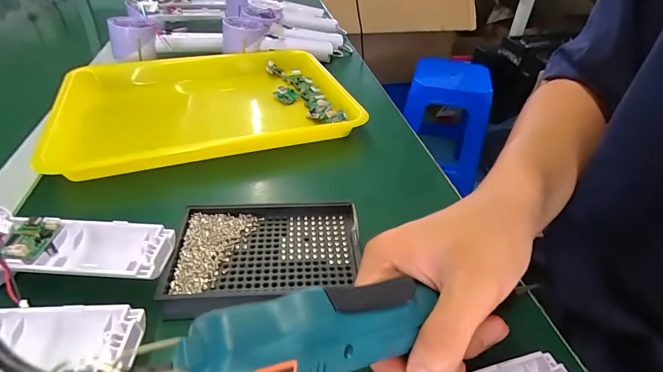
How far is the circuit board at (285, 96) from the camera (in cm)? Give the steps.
Endpoints: (278, 86), (294, 102)
True size ≈ 3.1 cm
Size in the image = √((294 - 278)² + (102 - 86)²) = 23 px
Focal length ≈ 360 px
Depth = focal length · true size / size in the image = 360 · 3.1 / 23 = 48.5 cm
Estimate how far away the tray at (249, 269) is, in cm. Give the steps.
Endpoints: (163, 270), (361, 255)
True size ≈ 14.8 cm
Size in the image = √((361 - 163)² + (270 - 255)²) = 199 px
Depth = focal length · true size / size in the image = 360 · 14.8 / 199 = 26.8 cm
